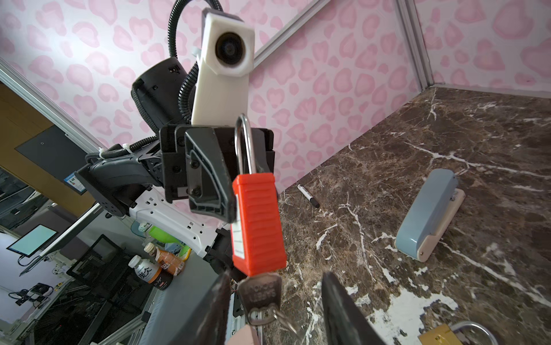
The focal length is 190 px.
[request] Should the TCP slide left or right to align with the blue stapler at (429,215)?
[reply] right
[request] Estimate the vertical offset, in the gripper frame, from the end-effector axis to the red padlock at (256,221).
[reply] 2.6 cm up.
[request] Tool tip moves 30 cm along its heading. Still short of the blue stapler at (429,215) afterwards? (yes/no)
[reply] No.
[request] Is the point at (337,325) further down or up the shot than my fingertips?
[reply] Down.
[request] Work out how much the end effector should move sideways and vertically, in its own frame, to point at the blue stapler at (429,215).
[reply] 25.0 cm right, then 10.6 cm down.
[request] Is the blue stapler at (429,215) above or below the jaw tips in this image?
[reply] Above.
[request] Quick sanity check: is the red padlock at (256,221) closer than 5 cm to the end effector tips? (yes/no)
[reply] Yes.
